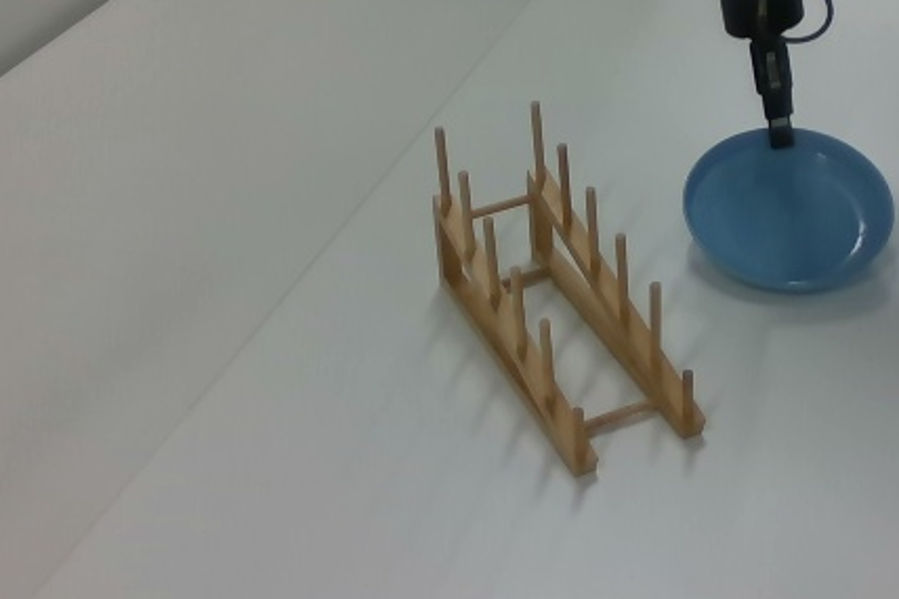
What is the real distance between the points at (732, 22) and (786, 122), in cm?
12.2
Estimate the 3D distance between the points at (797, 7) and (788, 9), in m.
0.012
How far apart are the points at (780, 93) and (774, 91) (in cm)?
0.8
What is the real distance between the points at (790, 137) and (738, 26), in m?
0.134
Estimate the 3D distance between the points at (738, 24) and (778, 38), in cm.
3.9
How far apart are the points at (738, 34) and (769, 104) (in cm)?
7.2
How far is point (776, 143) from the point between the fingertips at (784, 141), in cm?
1.4
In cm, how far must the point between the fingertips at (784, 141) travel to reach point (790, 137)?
2.1
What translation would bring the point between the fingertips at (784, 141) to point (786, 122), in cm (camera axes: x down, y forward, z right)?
-1.5, -2.9, -0.4
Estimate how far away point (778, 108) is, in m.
1.236
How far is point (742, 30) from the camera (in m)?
1.198
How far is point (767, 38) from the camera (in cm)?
119.3
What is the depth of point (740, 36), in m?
1.204
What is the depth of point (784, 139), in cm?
127.0
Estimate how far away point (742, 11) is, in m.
1.187
